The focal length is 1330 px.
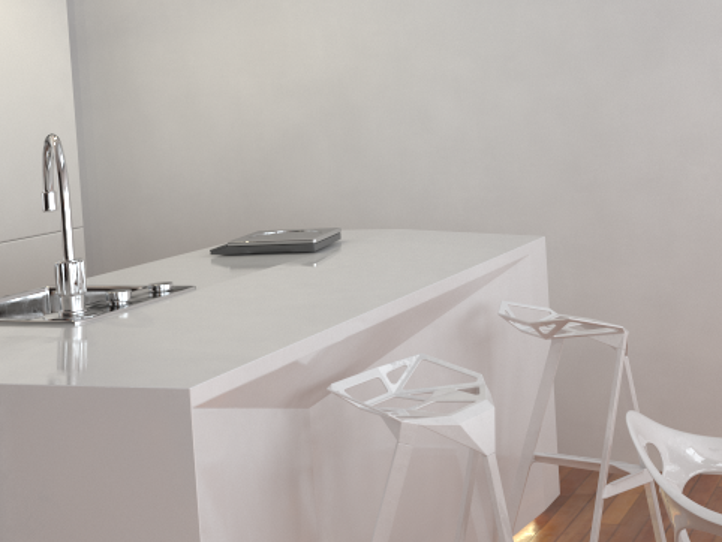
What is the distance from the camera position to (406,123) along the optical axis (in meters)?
4.82

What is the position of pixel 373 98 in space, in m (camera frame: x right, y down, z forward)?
(0.05, -0.64, 4.86)

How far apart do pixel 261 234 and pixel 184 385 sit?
1.83 m

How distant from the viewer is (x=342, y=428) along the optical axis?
3032mm

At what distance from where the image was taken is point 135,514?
228 centimetres

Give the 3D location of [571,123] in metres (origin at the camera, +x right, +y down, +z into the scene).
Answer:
(0.73, -0.51, 4.58)

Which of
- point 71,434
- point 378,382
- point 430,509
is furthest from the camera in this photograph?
point 430,509

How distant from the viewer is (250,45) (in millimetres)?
5038

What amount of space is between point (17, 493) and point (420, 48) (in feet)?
9.34

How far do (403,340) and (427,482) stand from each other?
1.28ft

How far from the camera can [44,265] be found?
493cm

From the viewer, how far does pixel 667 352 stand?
4564mm

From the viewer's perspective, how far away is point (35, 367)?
7.86 ft

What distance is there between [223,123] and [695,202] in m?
1.82

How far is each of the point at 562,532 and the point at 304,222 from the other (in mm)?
1599

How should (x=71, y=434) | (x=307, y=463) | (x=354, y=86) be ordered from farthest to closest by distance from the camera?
(x=354, y=86), (x=307, y=463), (x=71, y=434)

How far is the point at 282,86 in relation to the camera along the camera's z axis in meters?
5.01

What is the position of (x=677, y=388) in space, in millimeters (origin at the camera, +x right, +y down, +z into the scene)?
(1071, 394, 4567)

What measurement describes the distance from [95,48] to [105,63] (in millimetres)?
78

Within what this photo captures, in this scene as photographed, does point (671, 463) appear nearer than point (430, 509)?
Yes

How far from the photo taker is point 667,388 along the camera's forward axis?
180 inches

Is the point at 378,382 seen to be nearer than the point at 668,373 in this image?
Yes

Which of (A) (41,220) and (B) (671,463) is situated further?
(A) (41,220)
